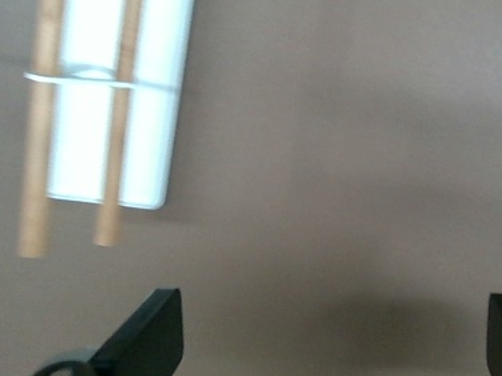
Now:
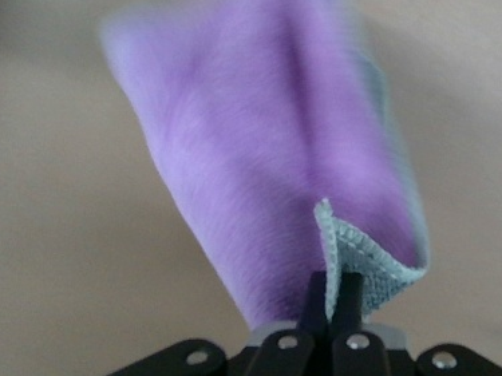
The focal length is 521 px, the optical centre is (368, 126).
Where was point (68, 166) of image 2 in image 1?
[259, 240]
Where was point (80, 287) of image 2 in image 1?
[279, 342]
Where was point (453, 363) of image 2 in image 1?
on the gripper
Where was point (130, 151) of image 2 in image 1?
[305, 218]
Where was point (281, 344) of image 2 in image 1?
on the gripper
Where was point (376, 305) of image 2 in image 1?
moved
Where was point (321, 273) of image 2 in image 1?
moved
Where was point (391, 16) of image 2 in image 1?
[494, 64]
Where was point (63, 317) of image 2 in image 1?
[269, 372]
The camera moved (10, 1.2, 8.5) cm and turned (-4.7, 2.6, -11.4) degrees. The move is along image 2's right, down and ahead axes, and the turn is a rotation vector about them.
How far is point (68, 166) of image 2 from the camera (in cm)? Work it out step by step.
Match in image 1: (259, 240)
Lens distortion: small
With the camera's turn undone = (259, 240) rotated by (4.7, -2.6, 11.4) degrees = (220, 171)
Disparity in x = 220 − 68 = 152 px
Pixels from centre = 220 − 368 = -148 px
Depth = (focal length × move right − pixels from centre × move ahead) ÷ disparity = (521 × 10 − (-148) × 8.5) ÷ 152 = (5210 − (-1258)) ÷ 152 = 6468 ÷ 152 = 42.6 cm
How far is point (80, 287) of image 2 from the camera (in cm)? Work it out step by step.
Match in image 1: (279, 342)
Lens distortion: small
With the camera's turn undone = (279, 342) rotated by (4.7, -2.6, 11.4) degrees = (221, 272)
Disparity in x = 221 − 80 = 141 px
Pixels from centre = 221 − 368 = -147 px
Depth = (focal length × move right − pixels from centre × move ahead) ÷ disparity = (521 × 10 − (-147) × 8.5) ÷ 141 = (5210 − (-1249.5)) ÷ 141 = 6459.5 ÷ 141 = 45.8 cm
